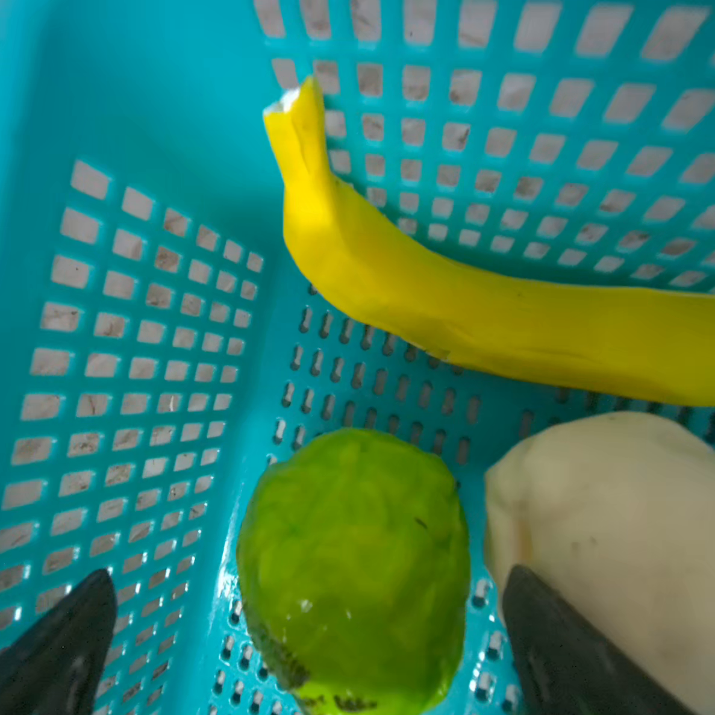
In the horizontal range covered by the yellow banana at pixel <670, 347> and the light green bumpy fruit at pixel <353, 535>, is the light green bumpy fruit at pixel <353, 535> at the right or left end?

Left

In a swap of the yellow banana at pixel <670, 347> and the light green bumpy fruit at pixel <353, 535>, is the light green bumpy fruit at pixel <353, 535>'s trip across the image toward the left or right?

Right

